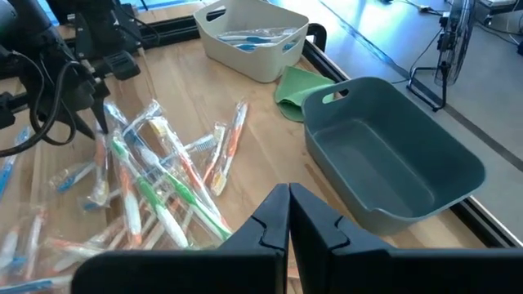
Does the blue-grey bin near x=402, y=171 fall inside the left half of the frame?

no

From the viewpoint of someone looking back toward the camera, is the blue-grey bin near x=402, y=171 on their left or right?

left

